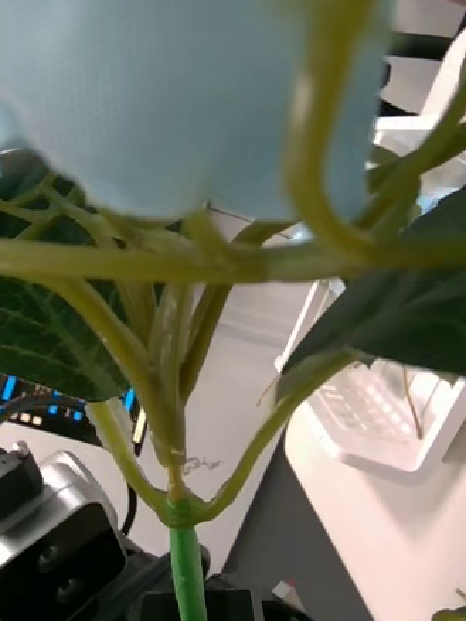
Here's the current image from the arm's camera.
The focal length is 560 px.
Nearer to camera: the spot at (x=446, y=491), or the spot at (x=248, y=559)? spot at (x=446, y=491)
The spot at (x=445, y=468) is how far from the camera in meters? 0.62
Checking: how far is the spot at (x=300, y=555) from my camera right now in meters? 2.28
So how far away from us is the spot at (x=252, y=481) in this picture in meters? 2.80
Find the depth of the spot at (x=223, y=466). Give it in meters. 2.61
